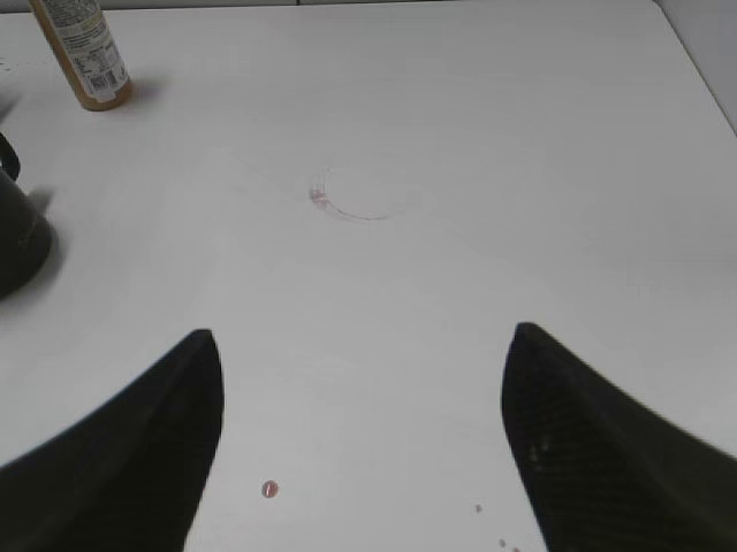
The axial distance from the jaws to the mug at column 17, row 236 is 26 cm.
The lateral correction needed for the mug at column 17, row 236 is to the left.
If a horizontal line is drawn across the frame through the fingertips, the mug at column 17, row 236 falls above it.
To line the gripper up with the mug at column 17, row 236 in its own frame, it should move 23 cm to the left and 7 cm down.
